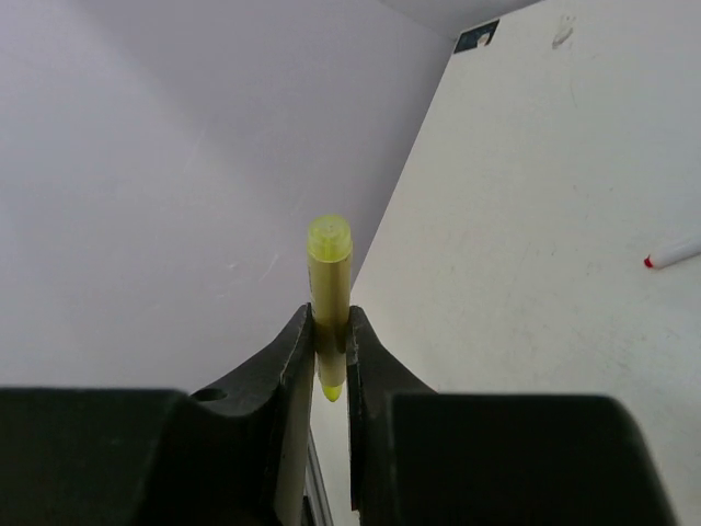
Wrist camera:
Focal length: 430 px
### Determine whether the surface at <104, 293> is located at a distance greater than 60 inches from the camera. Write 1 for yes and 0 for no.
0

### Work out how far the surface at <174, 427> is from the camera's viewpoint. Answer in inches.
1.5 inches

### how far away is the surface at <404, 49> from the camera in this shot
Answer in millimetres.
719 millimetres

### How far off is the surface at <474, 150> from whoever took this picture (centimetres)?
53.4 centimetres

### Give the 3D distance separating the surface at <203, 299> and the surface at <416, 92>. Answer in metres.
0.525 metres

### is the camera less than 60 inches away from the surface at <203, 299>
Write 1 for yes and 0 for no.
1

